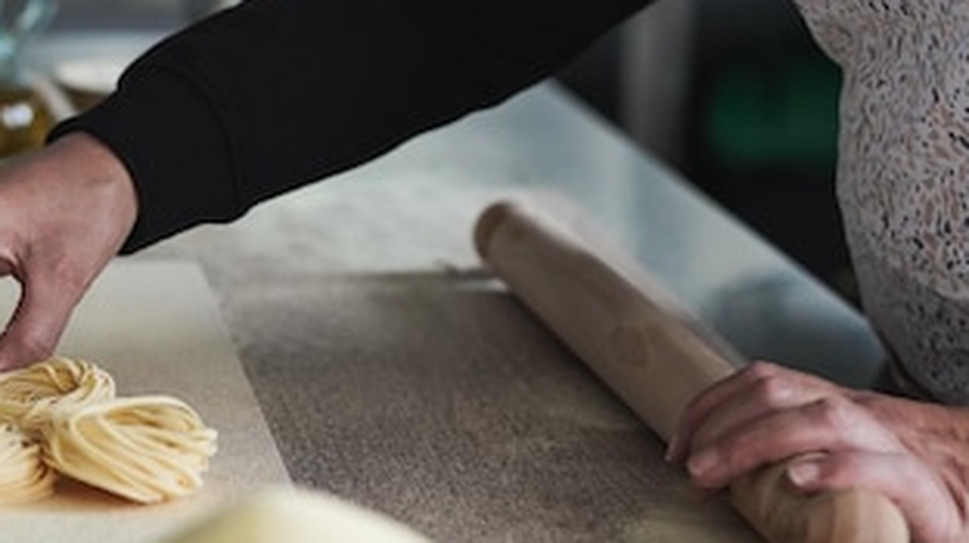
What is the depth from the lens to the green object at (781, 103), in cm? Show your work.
Edge pixels: (704, 118), (838, 117)
Real span parallel to the image plane: about 22.7 cm
Apparent span = sqrt((838 - 704)^2 + (118 - 117)^2) = 134 px
Focal length: about 2560 px
Depth = focal length * real span / apparent span = 2560 * 22.7 / 134 = 433.7 cm
